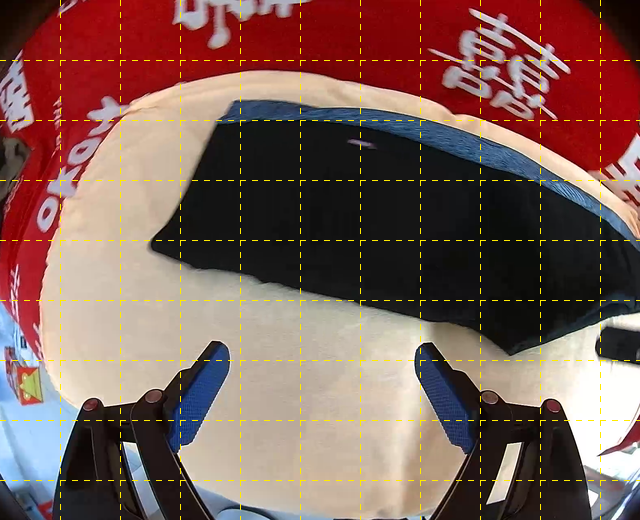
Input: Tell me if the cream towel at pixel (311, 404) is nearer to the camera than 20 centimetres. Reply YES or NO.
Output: YES
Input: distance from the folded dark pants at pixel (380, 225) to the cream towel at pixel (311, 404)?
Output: Roughly 14.4 centimetres
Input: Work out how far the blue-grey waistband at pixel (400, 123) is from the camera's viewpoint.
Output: Roughly 20.7 centimetres
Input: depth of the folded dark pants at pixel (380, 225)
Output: Roughly 18.5 centimetres
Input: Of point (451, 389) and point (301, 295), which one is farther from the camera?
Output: Point (301, 295)
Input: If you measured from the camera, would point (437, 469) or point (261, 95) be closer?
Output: Point (437, 469)
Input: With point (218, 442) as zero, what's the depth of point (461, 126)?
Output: Roughly 10.6 centimetres
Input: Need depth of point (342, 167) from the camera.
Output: Roughly 19.7 centimetres
